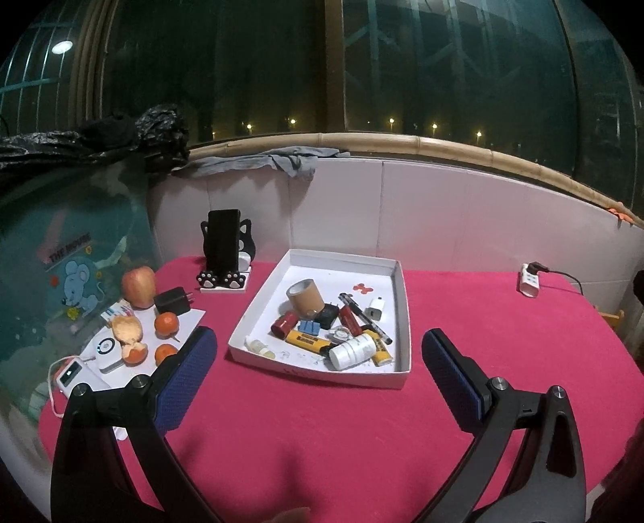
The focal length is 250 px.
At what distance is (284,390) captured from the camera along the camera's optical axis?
30.1 centimetres

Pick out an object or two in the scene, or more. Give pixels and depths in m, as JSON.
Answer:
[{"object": "white cardboard tray", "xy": [397, 318], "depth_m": 0.424}, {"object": "pink-clothed table", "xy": [322, 435], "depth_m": 0.243}]

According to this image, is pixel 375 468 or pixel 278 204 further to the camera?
pixel 278 204

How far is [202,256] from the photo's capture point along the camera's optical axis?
61.1 cm

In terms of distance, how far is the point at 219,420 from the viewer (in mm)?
250

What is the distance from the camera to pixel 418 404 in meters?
0.272

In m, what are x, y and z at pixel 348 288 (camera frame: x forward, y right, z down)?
(0.508, 0.062, 0.051)

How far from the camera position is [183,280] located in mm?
518

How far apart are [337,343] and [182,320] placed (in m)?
0.286

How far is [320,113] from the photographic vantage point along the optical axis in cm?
53.8

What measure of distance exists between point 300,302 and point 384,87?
62.1cm

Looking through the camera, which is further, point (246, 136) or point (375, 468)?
point (246, 136)

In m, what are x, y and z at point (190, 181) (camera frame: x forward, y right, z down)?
(0.516, -0.306, -0.197)

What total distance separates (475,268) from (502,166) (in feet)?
0.920

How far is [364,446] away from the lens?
0.745 feet

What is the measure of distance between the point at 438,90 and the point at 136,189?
0.859 m

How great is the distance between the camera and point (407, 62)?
509 millimetres

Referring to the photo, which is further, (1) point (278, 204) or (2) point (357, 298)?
(1) point (278, 204)
